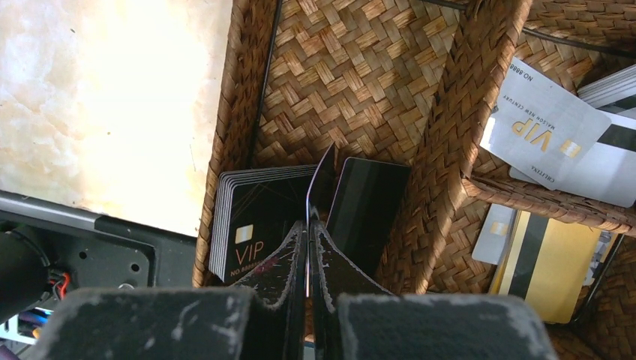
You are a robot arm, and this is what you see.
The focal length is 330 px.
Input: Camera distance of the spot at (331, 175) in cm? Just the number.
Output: 21.2
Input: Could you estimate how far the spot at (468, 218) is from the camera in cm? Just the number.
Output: 22.4
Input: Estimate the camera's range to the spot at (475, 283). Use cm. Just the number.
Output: 23.6
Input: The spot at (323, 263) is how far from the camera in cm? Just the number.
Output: 9.3
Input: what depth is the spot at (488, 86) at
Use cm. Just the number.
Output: 13.3
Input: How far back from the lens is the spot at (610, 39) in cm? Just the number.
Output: 18.1
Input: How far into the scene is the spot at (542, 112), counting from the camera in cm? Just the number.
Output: 20.1
